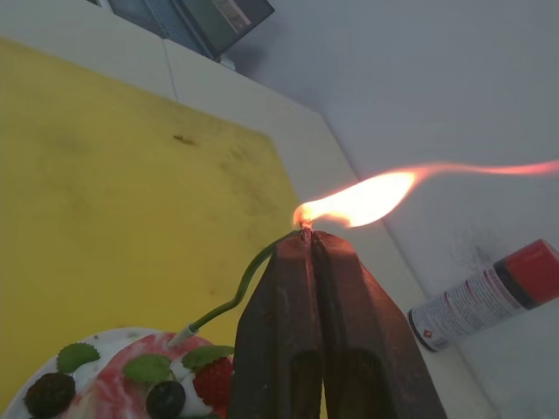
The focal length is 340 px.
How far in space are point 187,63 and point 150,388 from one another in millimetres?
527

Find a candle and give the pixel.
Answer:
[233, 303]

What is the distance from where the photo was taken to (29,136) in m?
0.268

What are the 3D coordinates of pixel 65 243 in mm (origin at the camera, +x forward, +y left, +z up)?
(232, 147, -26)

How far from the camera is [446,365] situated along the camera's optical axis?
0.469 metres

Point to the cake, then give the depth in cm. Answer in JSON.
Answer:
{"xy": [130, 383], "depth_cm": 13.8}

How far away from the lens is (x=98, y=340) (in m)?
0.190

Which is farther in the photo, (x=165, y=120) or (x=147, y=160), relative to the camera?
(x=165, y=120)

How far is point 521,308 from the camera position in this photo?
39.3 centimetres

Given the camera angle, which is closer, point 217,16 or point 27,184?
point 27,184

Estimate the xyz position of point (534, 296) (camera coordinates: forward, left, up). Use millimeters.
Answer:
(382, -290, -104)

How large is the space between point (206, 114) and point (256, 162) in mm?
94

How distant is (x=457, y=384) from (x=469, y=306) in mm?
124

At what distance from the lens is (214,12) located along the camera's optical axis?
102.6 centimetres

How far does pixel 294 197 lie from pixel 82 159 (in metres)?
0.261

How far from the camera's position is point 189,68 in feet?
1.803

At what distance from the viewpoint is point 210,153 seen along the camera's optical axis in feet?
1.345

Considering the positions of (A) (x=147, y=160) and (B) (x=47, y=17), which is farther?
(B) (x=47, y=17)

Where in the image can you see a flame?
(366,198)

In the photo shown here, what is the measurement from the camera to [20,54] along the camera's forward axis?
12.60 inches
